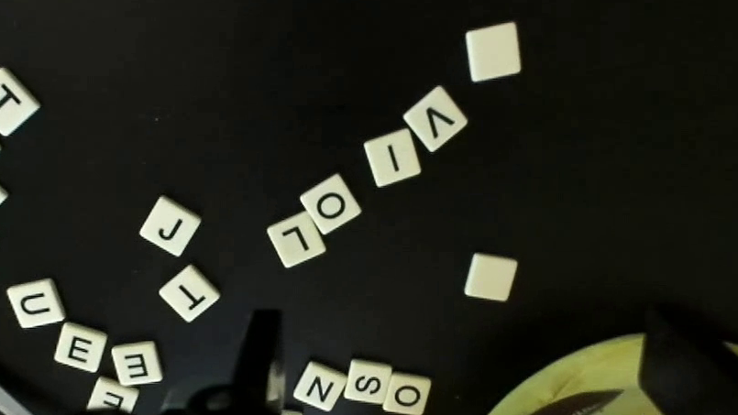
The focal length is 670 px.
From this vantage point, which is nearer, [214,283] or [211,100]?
[211,100]

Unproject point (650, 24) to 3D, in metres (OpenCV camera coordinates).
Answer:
(0.107, -0.070, 0.267)

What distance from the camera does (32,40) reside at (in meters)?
0.25

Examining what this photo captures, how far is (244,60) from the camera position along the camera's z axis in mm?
258

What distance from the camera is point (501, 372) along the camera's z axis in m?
0.31

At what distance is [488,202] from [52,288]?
0.611ft

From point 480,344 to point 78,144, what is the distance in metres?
0.19

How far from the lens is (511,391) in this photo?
1.009 ft

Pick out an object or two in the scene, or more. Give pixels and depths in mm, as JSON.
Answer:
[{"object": "blank-faced block", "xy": [491, 276], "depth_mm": 291}]

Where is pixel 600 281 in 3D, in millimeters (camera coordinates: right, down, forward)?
(101, 33, 297)

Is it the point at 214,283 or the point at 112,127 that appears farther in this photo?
the point at 214,283

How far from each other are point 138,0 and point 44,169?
77mm

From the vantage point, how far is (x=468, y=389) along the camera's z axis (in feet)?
1.01

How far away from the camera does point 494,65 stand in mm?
265

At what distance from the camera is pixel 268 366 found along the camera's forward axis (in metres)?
0.13

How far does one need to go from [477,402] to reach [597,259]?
8.5cm

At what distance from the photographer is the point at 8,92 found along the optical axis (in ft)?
0.83

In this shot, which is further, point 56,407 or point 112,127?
point 56,407
